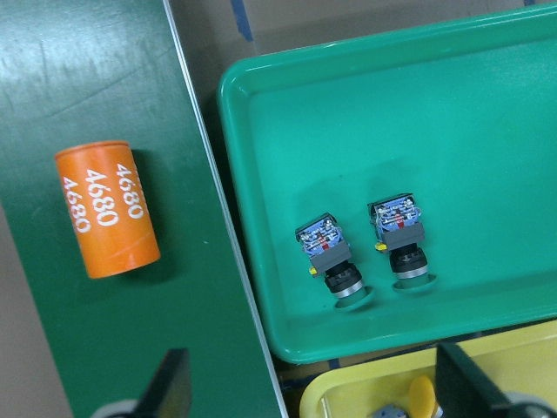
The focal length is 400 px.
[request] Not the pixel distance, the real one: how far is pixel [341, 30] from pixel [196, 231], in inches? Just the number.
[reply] 8.1
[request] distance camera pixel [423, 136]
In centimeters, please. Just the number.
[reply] 34.5
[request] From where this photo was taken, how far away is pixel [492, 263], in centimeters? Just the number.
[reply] 35.3
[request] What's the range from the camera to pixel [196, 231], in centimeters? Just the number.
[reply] 28.4
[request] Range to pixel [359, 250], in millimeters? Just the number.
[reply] 356
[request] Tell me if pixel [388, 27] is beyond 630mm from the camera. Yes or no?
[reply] No
